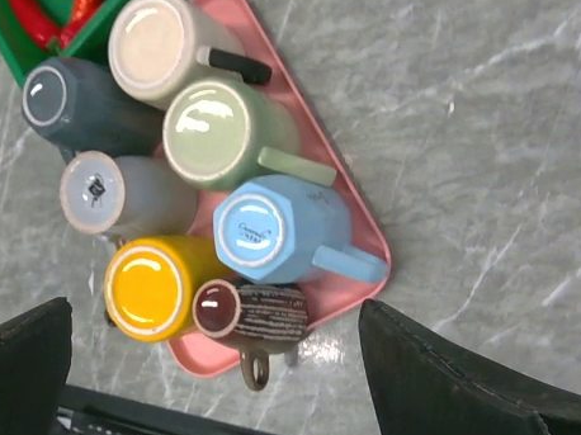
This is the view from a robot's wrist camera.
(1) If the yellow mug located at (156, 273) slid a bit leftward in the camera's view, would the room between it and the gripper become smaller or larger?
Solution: Larger.
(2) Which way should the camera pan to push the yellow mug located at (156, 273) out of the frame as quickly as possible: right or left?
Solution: Right.
